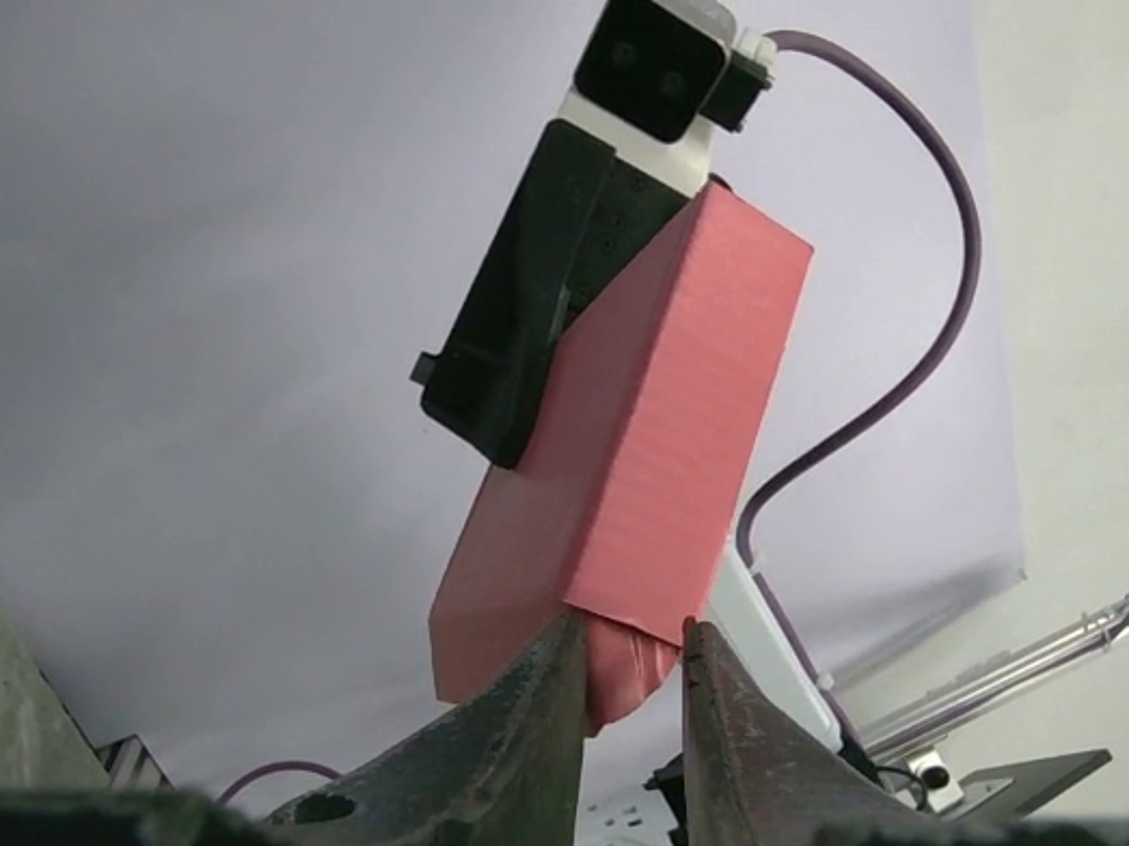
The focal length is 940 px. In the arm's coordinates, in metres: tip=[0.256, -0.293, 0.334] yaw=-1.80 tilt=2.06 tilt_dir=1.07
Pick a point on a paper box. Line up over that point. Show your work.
Paper box: at (646, 432)
Going straight down, the gripper lands at: (635, 633)
Error right in the image: about -0.028 m
Error up in the image: about -0.007 m (as if seen from straight overhead; perspective puts the point's pixel above the landing spot)
Image right, in the arm's axes = (cos(yaw), sin(yaw)) = (cos(-1.80), sin(-1.80)) = (-0.227, -0.974)
Image up, in the arm's axes = (-sin(yaw), cos(yaw)) = (0.974, -0.227)
Move = error right * image right + error up * image up = -0.028 * (-0.227, -0.974) + (-0.007) * (0.974, -0.227) = (0.000, 0.029) m
Target = tip + move = (0.256, -0.293) + (0.000, 0.029) = (0.256, -0.264) m
Length of the move = sqrt(0.000^2 + 0.029^2) = 0.029 m
Lined up before the move (within 0.02 m)? 0.029 >= 0.02, so no
